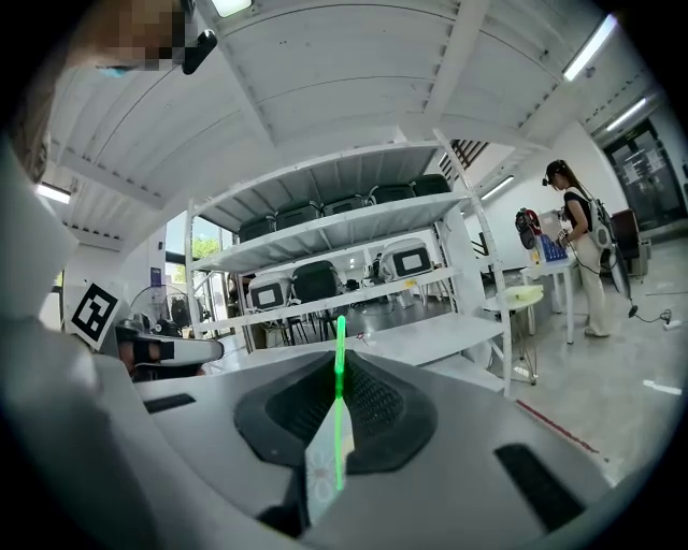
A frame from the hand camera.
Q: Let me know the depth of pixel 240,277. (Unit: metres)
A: Depth: 1.499 m.
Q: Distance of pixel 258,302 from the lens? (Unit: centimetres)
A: About 100.2 cm from the camera.
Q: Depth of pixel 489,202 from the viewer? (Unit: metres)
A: Looks like 3.436 m.
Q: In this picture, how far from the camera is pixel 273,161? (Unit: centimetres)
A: Pixel 273,161 sits about 160.1 cm away.
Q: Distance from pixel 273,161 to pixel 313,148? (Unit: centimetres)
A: It comes to 48.9 cm.
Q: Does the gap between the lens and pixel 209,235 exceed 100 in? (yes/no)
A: yes
